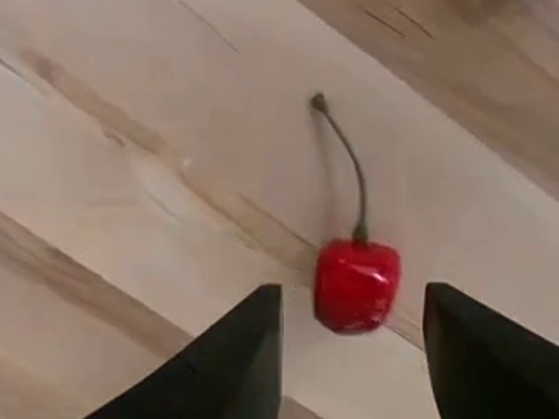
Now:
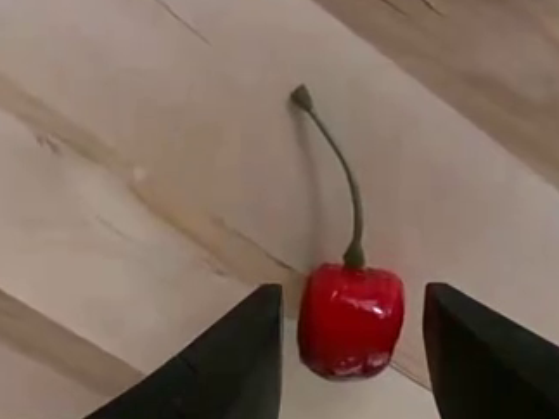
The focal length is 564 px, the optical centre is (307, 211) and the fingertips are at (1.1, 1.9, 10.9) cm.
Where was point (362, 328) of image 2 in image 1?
[365, 290]
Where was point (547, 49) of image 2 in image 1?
[520, 65]
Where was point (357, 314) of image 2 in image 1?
[361, 279]
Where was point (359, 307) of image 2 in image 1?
[363, 273]
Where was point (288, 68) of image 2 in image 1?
[307, 77]
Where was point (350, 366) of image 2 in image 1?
[354, 321]
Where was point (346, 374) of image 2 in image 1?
[351, 328]
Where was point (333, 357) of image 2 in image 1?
[340, 315]
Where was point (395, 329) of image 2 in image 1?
[392, 292]
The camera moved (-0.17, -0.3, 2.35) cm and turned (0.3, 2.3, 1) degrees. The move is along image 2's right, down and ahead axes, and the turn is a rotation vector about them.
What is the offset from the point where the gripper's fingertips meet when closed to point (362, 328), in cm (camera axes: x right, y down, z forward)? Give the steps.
Same point in image 1: (365, 290)
Lens distortion: small
With the camera's turn undone = (365, 290) rotated by (-0.3, -2.3, -1) degrees = (344, 292)
Shift in y = 292 - 328 = -36 px
Pixels from centre = 292 - 211 = 81 px
Depth = (focal length · move down - pixels from centre · move ahead) / shift = (564 · (-0.3) - 81 · 2.35) / (-36) = (-169.2 - 190.35) / (-36) = -359.55 / (-36) = 10.0 cm
Right of the camera = (x - centre x) · depth / focal length = (362 - 307) · 10.0 / 564 = 1.0 cm
Down from the camera = (y - centre y) · depth / focal length = (328 - 211) · 10.0 / 564 = 2.1 cm
From the fingertips = (right, down, depth) - fingertips = (1.0, 2.1, 10.0) - (1.1, 1.9, 10.9) = (-0.1, 0.2, -0.9) cm
Between the fingers? yes
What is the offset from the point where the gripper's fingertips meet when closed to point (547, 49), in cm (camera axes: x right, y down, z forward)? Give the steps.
Same point in image 1: (520, 65)
Lens distortion: small
With the camera's turn undone = (520, 65) rotated by (-0.3, -2.3, -1) degrees = (492, 67)
Shift in x = 492 - 547 = -55 px
Pixels from centre = 492 - 307 = 185 px
Depth = (focal length · move right - pixels from centre · move ahead) / shift = (564 · (-0.17) - 185 · 2.35) / (-55) = (-95.88 - 434.75) / (-55) = -530.63 / (-55) = 9.6 cm
Right of the camera = (x - centre x) · depth / focal length = (547 - 307) · 9.6 / 564 = 4.1 cm
Down from the camera = (y - centre y) · depth / focal length = (49 - 211) · 9.6 / 564 = -2.8 cm
From the fingertips = (right, down, depth) - fingertips = (4.1, -2.8, 9.6) - (1.1, 1.9, 10.9) = (3.0, -4.7, -1.3) cm
Between the fingers? no
